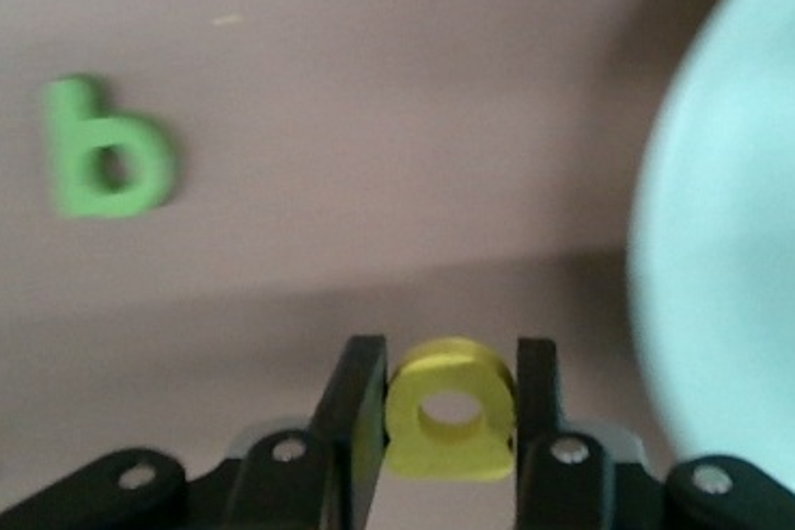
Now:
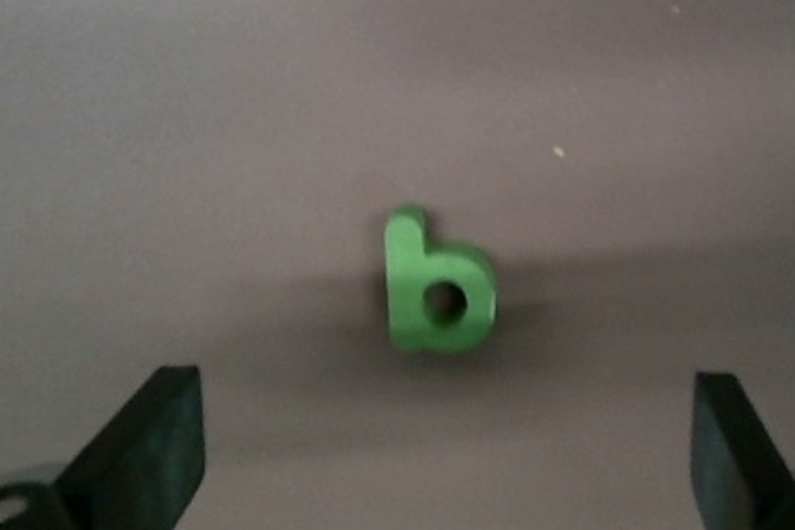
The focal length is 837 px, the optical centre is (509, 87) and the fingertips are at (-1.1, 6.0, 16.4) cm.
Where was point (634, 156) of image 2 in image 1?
[306, 23]
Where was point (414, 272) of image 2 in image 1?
[77, 137]
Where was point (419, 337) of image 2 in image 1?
[84, 201]
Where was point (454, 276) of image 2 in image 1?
[118, 141]
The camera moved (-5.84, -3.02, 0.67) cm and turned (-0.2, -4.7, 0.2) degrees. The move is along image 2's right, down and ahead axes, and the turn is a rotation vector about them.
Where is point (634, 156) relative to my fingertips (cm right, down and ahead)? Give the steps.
Match in image 1: (306, 23)
Lens distortion: small
With the camera's turn undone = (306, 23) rotated by (0.2, 4.7, -0.2) degrees = (377, 22)
Parallax in x = 377 - 634 = -257 px
Pixels from centre = 377 - 509 = -132 px
Depth = (focal length × move right - pixels from centre × move ahead) / parallax = (837 × (-5.84) - (-132) × 0.67) / (-257) = (-4888.08 - (-88.44)) / (-257) = -4799.64 / (-257) = 18.7 cm
Right of the camera = (x - centre x) × depth / focal length = (634 - 509) × 18.7 / 837 = 2.8 cm
Down from the camera = (y - centre y) × depth / focal length = (156 - 87) × 18.7 / 837 = 1.5 cm
From the fingertips = (right, down, depth) - fingertips = (2.8, 1.5, 18.7) - (-1.1, 6.0, 16.4) = (3.9, -4.5, 2.3) cm
Is that point where the fingertips would close? no
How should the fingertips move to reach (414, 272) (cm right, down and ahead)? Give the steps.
Match in image 1: (77, 137)
Lens distortion: small
With the camera's turn undone = (77, 137) rotated by (0.2, 4.7, -0.2) degrees = (161, 134)
Parallax in x = 161 - 414 = -253 px
Pixels from centre = 161 - 509 = -348 px
Depth = (focal length × move right - pixels from centre × move ahead) / parallax = (837 × (-5.84) - (-348) × 0.67) / (-253) = (-4888.08 - (-233.16)) / (-253) = -4654.92 / (-253) = 18.4 cm
Right of the camera = (x - centre x) × depth / focal length = (414 - 509) × 18.4 / 837 = -2.1 cm
Down from the camera = (y - centre y) × depth / focal length = (272 - 87) × 18.4 / 837 = 4.1 cm
From the fingertips = (right, down, depth) - fingertips = (-2.1, 4.1, 18.4) - (-1.1, 6.0, 16.4) = (-1.0, -1.9, 2.0) cm
Is that point where the fingertips would close? no
